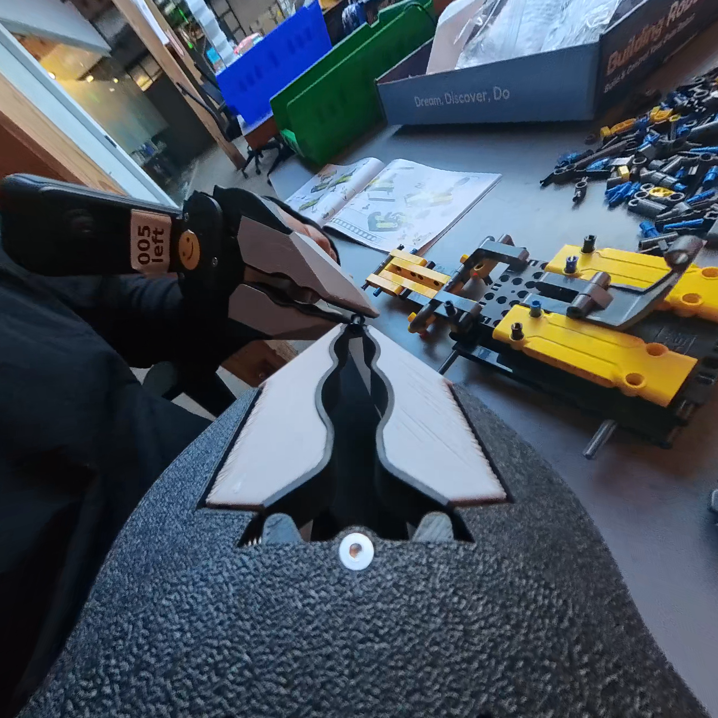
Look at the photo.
* **spatial distance the small black pin near (356,319) to the spot at pixel (304,300):** 5.7 cm.
* **depth separation the spot at pixel (61,366) to the spot at pixel (642,47):** 3.4 cm.
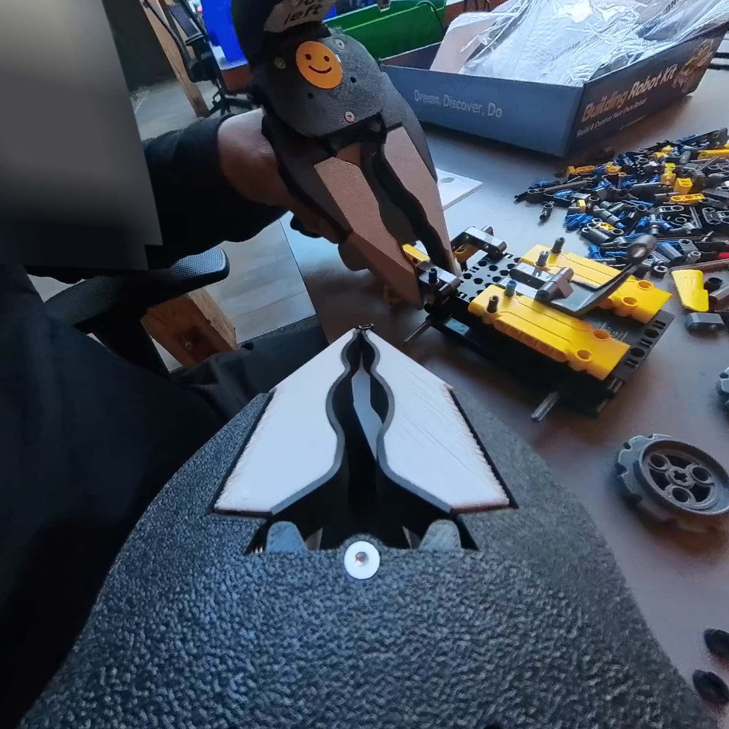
* **spatial distance the blue cardboard box near (513,102) to the spot at pixel (647,346):** 31.1 cm.
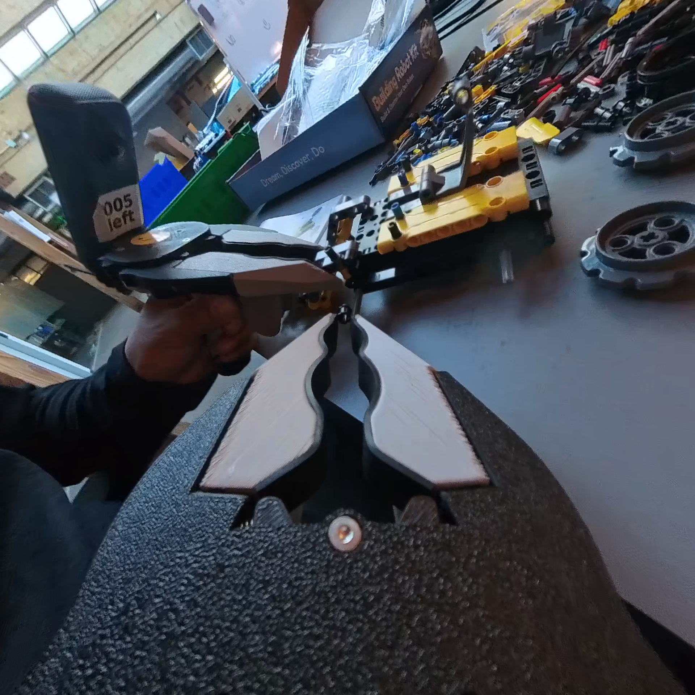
* **spatial distance the small black pin near (344,313) to the open box near (320,142):** 33.8 cm.
